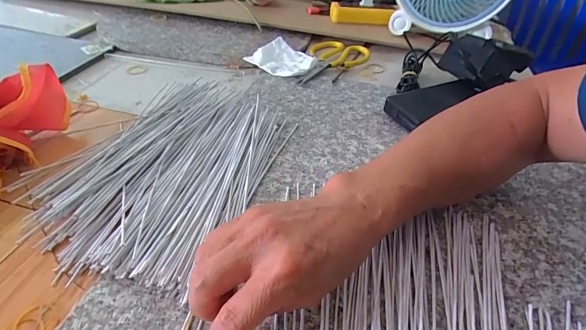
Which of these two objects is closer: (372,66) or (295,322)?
(295,322)

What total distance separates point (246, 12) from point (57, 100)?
44.7 centimetres

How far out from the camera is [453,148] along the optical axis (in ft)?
0.907

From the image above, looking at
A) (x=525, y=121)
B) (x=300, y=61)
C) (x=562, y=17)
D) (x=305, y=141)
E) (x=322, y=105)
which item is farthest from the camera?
(x=562, y=17)

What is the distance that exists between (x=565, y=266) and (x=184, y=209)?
0.343 meters

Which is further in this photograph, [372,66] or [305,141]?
[372,66]

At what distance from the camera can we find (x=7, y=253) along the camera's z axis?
0.290 meters

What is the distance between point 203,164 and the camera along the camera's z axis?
0.353 metres

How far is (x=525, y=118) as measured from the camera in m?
0.281

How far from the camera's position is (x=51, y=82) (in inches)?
15.73

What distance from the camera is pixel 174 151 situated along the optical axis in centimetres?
36.6

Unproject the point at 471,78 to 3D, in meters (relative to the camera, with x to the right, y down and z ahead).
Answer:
(0.255, -0.124, 0.467)

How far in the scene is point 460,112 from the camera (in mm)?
301

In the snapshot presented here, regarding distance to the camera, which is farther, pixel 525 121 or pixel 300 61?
pixel 300 61

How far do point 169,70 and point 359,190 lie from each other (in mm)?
468

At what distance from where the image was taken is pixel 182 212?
0.303 m

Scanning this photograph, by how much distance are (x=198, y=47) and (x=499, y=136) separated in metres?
0.523

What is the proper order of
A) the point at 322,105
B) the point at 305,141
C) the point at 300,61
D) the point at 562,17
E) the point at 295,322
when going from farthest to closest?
1. the point at 562,17
2. the point at 300,61
3. the point at 322,105
4. the point at 305,141
5. the point at 295,322

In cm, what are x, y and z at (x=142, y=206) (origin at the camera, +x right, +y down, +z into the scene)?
(-13.9, 3.8, 30.0)

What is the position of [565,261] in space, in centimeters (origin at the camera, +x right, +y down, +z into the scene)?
(24.2, 8.5, 28.9)

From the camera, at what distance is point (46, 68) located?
15.37 inches

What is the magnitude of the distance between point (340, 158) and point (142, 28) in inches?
21.63

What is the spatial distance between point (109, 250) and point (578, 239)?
41.9 cm
